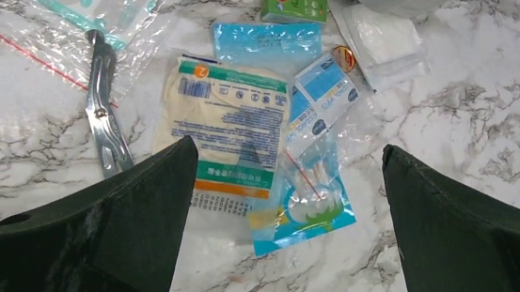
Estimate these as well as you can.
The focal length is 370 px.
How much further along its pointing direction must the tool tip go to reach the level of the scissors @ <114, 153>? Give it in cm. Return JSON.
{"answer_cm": 5.0}
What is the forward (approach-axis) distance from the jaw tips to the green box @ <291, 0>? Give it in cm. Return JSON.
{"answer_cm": 18.3}
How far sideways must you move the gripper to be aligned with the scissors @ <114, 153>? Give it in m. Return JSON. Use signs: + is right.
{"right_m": -0.116}
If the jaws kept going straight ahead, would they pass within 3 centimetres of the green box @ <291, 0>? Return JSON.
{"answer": false}
